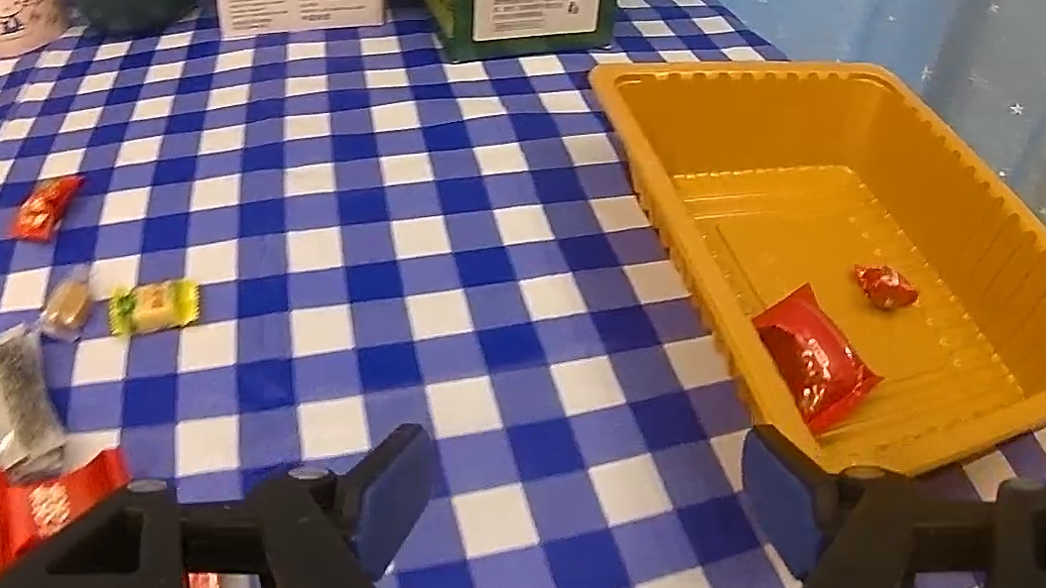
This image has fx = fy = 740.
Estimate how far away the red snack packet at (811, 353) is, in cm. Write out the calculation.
Actual size ≈ 5.9 cm
Edge pixels: (776, 303), (851, 411)
Size in the image = sqrt((851 - 776)^2 + (411 - 303)^2) = 131 px
Distance from the camera = focal length * actual size / size in the image = 740 * 5.9 / 131 = 33.3 cm
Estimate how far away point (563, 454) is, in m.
0.294
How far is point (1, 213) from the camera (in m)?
0.335
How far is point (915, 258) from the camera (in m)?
0.414
